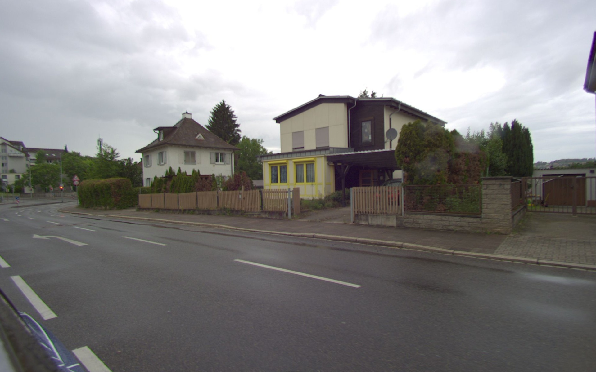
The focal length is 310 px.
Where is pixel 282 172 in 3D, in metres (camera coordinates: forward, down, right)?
(23.36, -0.91, -0.80)

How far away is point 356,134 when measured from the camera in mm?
22948

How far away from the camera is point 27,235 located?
11.9 m

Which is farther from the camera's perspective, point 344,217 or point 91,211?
point 91,211

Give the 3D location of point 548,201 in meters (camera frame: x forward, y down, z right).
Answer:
(10.70, 0.57, 8.82)

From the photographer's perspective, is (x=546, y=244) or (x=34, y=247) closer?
(x=546, y=244)

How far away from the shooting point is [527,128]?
2151 cm

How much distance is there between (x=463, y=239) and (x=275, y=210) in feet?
25.8

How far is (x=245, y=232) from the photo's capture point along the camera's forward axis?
11.0 m

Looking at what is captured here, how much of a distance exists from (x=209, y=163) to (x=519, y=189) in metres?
28.9

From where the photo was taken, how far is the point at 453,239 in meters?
7.96

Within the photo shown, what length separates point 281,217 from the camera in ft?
43.4

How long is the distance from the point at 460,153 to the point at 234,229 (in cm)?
842

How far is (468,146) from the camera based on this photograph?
35.4 feet

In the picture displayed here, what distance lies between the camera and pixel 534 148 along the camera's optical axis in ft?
69.9

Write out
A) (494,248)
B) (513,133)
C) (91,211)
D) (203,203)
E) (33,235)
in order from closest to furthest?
(494,248) < (33,235) < (203,203) < (513,133) < (91,211)

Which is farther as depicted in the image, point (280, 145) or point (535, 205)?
point (280, 145)

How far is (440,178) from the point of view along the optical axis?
30.0 ft

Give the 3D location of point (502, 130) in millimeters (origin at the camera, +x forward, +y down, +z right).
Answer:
(22560, -3819, 15203)

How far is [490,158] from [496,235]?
7.47 metres

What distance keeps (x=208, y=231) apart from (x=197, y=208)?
662cm

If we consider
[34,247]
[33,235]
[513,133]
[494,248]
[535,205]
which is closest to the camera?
[494,248]

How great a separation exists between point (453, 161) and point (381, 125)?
12116 millimetres
